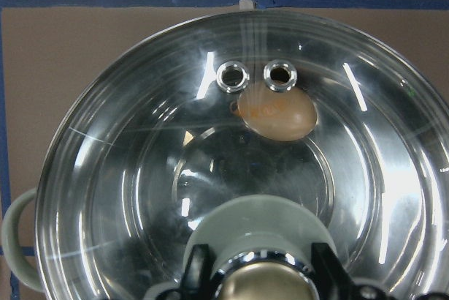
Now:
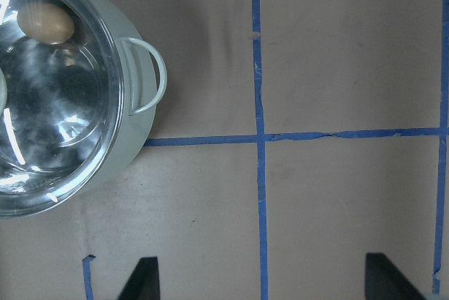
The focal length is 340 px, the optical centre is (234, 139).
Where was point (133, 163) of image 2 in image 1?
hidden
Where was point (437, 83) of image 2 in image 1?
out of view
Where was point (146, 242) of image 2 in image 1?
out of view
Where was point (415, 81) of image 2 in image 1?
out of view
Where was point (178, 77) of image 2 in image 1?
hidden
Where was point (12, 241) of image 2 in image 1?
out of view
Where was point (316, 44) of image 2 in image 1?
out of view
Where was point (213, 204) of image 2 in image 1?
out of view
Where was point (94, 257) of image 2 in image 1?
out of view
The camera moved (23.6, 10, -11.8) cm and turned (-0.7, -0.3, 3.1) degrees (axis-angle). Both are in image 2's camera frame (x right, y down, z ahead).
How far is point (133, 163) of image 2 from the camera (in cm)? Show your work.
In image 1: hidden, so can't triangulate
Depth by eye ≈ 44.9 cm
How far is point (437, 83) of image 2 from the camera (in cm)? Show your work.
In image 1: out of view, so can't triangulate
Depth by eye ≈ 42.8 cm
